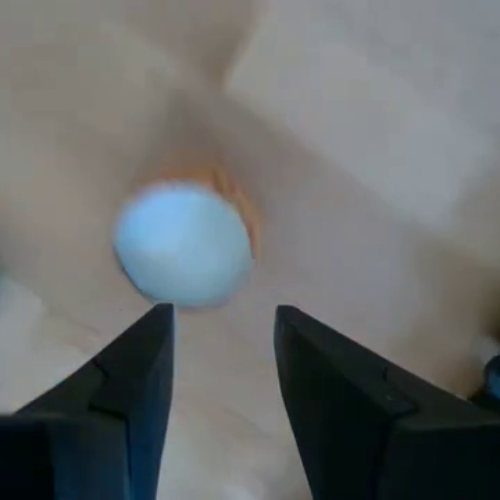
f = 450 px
Query: What is the remaining forward travel for the fingers to reach the white candle holder at pixel (182, 245)?
Result: 7.7 cm
Query: Gripper needs to go left or right to reach the white candle holder at pixel (182, 245)?
Result: left
